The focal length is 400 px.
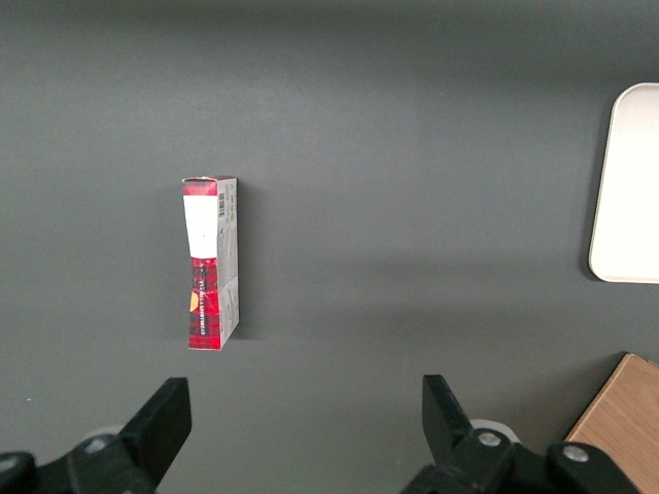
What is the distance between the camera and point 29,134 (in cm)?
50.5

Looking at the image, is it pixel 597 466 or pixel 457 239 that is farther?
pixel 457 239

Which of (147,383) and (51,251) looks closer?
(51,251)

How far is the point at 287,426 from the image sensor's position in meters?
0.593

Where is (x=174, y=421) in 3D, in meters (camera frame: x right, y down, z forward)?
(-0.050, 0.054, 0.127)

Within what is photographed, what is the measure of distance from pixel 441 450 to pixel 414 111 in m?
0.463

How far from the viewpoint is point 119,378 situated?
57.3 centimetres

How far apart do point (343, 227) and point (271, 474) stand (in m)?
0.396

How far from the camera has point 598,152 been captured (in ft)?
1.695

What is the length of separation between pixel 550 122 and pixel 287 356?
0.470 metres

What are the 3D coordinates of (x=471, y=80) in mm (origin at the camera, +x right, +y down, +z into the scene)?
(174, -215, 498)

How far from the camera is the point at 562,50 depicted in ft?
1.615

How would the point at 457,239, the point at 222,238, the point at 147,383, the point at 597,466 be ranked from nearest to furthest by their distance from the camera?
1. the point at 597,466
2. the point at 222,238
3. the point at 457,239
4. the point at 147,383

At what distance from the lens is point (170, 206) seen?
52.5 cm

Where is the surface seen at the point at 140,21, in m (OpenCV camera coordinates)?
(-0.233, -0.281, 0.482)

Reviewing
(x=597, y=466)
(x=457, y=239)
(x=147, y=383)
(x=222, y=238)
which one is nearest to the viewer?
(x=597, y=466)

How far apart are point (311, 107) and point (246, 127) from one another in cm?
8.6

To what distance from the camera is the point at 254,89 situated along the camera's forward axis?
0.498 m

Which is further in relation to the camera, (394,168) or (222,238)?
(394,168)

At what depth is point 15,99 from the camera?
1.630ft

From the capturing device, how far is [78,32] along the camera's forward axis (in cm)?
48.3

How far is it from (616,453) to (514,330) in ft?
0.692

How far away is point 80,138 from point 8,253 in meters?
0.184
